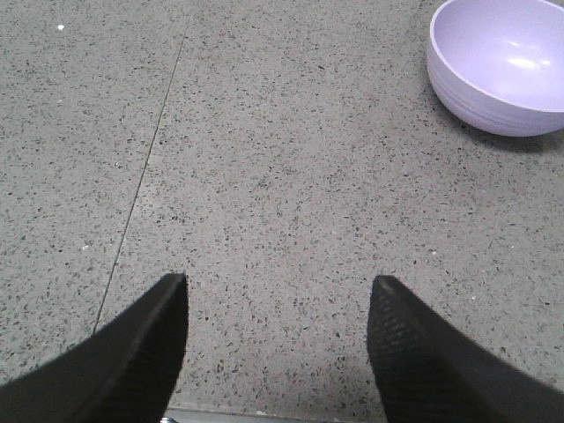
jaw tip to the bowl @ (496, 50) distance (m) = 0.345
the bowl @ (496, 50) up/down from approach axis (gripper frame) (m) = 0.054 up
